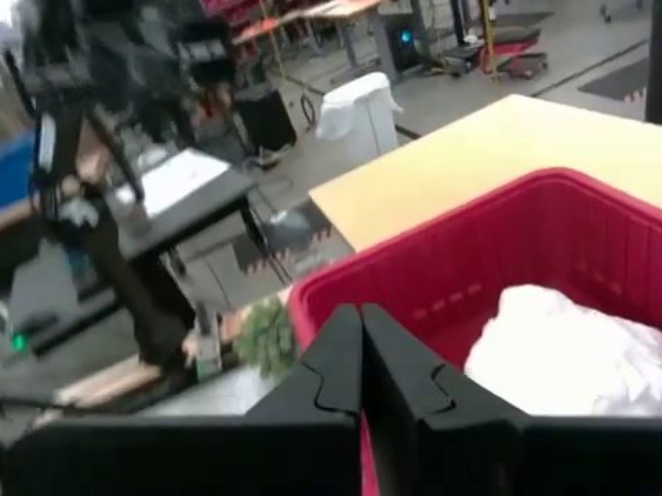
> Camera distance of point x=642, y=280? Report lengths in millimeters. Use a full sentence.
Measured from the camera, point x=642, y=280 is 568 mm away.
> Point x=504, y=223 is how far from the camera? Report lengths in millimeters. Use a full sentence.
The depth of point x=504, y=223 is 648 mm.
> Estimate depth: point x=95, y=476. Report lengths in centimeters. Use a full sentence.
The distance between the lens and point x=95, y=476 is 3.4 cm.
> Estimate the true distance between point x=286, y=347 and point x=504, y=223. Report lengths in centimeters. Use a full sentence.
The direct distance between point x=286, y=347 and point x=504, y=223 works out to 39.5 cm.
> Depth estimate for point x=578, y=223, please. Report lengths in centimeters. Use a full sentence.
Point x=578, y=223 is at a depth of 63.8 cm.
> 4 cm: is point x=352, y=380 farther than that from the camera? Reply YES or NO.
YES
